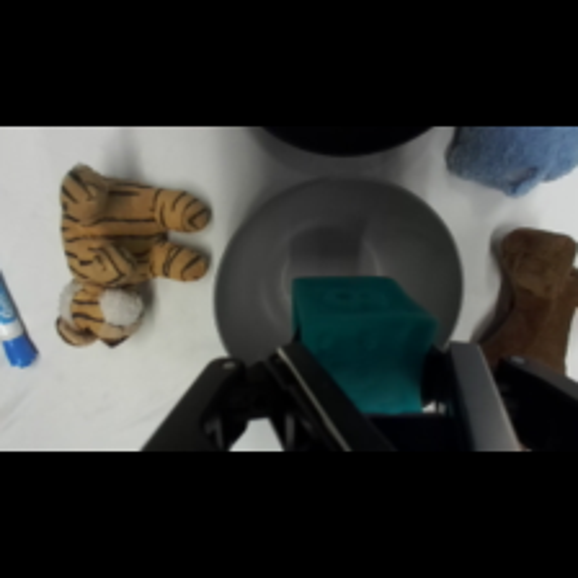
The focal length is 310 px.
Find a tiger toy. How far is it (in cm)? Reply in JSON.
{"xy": [114, 233], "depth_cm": 21.4}
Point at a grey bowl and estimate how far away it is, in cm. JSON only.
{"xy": [321, 228], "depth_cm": 25.6}
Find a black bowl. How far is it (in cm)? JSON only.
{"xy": [336, 140], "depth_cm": 20.6}
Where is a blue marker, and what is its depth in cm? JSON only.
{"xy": [19, 349], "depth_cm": 27.4}
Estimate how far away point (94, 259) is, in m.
0.198
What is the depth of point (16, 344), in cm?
27.3
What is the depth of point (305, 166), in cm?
24.7
